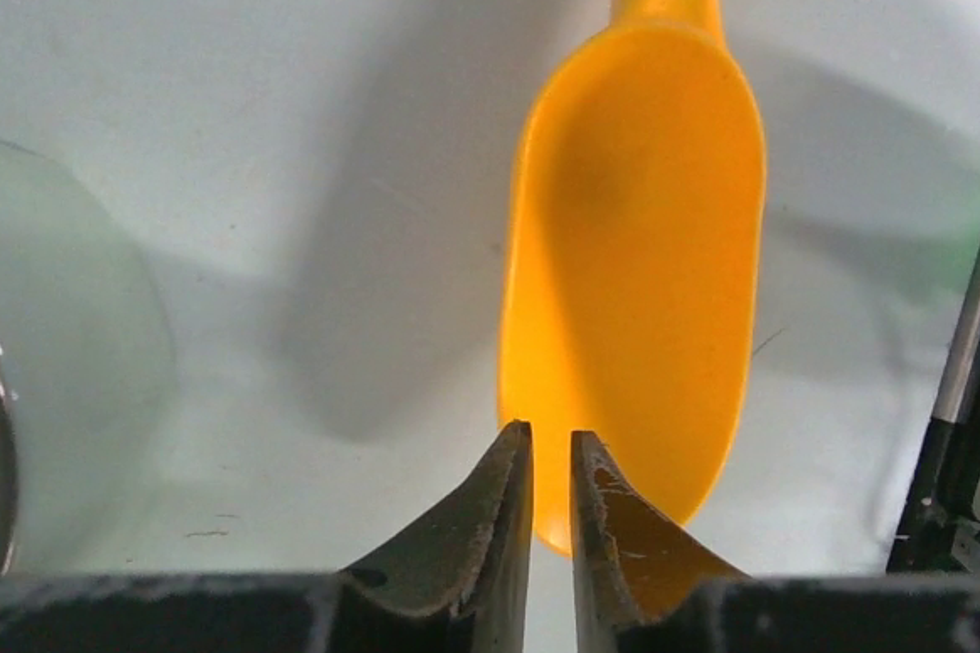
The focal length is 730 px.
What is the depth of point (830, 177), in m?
0.230
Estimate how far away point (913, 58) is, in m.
0.233
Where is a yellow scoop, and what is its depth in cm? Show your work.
Pixel: (637, 187)
Endpoints: (509, 241), (756, 261)
Apparent span = √((756 - 509)² + (261 - 241)²) = 248 px
True span ≈ 5.8 cm
Distance from the camera = focal length × true span / apparent span = 730 × 5.8 / 248 = 17.1 cm
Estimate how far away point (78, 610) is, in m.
0.033
